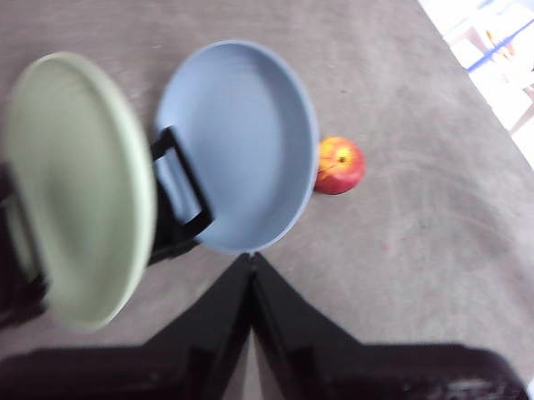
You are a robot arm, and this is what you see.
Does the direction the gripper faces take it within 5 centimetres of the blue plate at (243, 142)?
yes
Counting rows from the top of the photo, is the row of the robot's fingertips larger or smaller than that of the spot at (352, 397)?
smaller
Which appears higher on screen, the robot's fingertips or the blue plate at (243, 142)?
the blue plate at (243, 142)
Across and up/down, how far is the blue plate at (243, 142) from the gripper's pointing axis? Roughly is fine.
1 centimetre to the left, then 3 centimetres down
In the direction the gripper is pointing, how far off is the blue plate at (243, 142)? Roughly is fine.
approximately 29 centimetres
